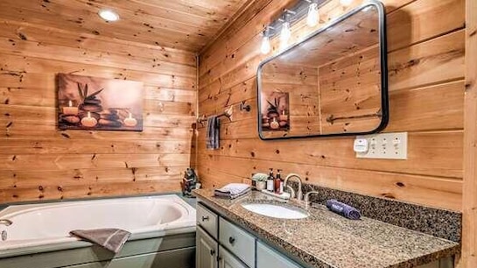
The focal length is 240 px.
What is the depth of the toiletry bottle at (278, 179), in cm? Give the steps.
Opposite edges: (278, 169), (278, 193)
Real size ≈ 17.1 cm
Apparent size = 193 - 169 = 24 px
Distance = focal length · real size / apparent size = 240 · 17.1 / 24 = 171.0 cm
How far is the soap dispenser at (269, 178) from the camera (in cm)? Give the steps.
Opposite edges: (270, 168), (270, 191)
Real size ≈ 16.9 cm
Apparent size = 191 - 168 = 23 px
Distance = focal length · real size / apparent size = 240 · 16.9 / 23 = 176.3 cm
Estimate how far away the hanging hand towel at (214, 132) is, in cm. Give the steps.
Opposite edges: (213, 115), (213, 149)
Real size ≈ 36.6 cm
Apparent size = 149 - 115 = 34 px
Distance = focal length · real size / apparent size = 240 · 36.6 / 34 = 258.4 cm
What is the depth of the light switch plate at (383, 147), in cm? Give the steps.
Opposite edges: (353, 145), (407, 145)
Real size ≈ 24.8 cm
Apparent size = 407 - 353 = 54 px
Distance = focal length · real size / apparent size = 240 · 24.8 / 54 = 110.2 cm
